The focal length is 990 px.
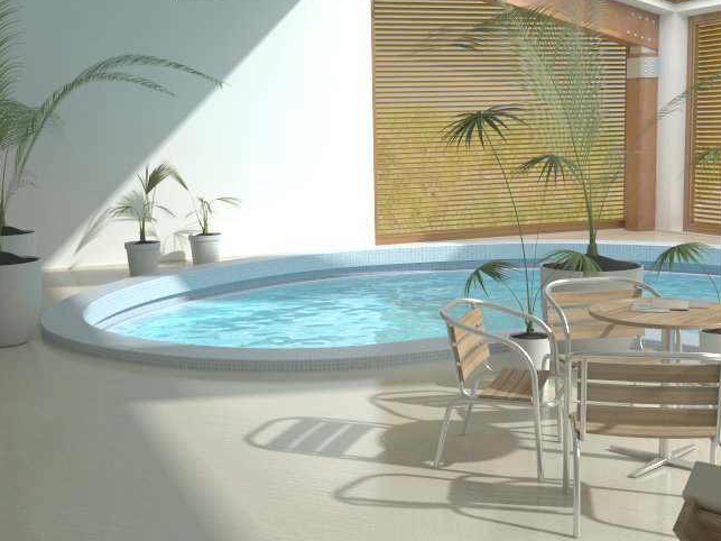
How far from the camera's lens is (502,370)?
4.99 meters

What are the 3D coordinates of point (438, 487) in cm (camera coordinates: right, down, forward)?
(34, 96, 441)

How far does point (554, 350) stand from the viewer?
4960mm

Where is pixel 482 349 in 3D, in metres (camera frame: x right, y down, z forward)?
(0.60, 0.39, 4.98)

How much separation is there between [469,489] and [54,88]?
8.83 m

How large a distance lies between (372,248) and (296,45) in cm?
276

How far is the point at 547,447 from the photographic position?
4950 mm

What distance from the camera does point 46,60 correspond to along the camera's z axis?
1149 centimetres

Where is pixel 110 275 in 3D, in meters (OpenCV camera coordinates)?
(-2.87, 0.06, 11.27)

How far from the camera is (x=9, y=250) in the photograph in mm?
9571

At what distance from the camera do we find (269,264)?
465 inches

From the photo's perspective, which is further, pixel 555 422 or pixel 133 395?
pixel 133 395

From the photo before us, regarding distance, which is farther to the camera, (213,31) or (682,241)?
(682,241)

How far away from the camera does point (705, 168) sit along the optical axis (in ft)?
47.2

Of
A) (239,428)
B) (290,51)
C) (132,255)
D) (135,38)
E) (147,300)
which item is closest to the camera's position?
(239,428)

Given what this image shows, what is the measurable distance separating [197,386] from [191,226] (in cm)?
641

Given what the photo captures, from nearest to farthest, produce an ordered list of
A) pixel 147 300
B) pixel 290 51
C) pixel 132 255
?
pixel 147 300
pixel 132 255
pixel 290 51

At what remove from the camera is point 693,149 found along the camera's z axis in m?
14.3

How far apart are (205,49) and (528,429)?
27.2ft

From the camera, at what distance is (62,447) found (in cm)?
503

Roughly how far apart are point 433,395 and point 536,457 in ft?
4.97

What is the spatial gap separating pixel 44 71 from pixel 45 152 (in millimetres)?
942

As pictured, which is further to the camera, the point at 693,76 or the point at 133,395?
the point at 693,76
